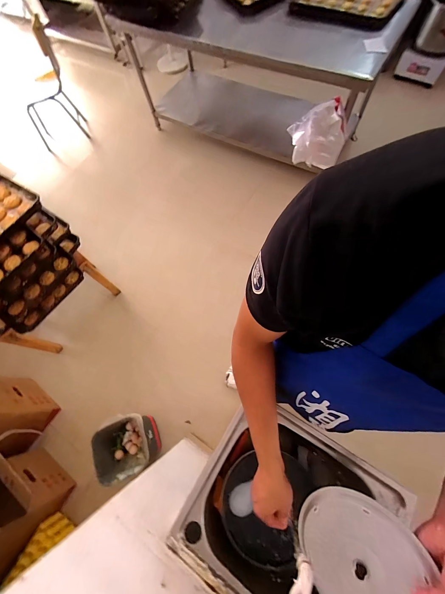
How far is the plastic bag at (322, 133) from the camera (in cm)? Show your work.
Edge pixels: (323, 102), (322, 169)
Actual size: about 41.6 cm
Size in pixels = sqrt((323 - 322)^2 + (169 - 102)^2) = 67 px
Focal length: about 240 px
Depth = focal length * actual size / size in pixels = 240 * 41.6 / 67 = 149.0 cm
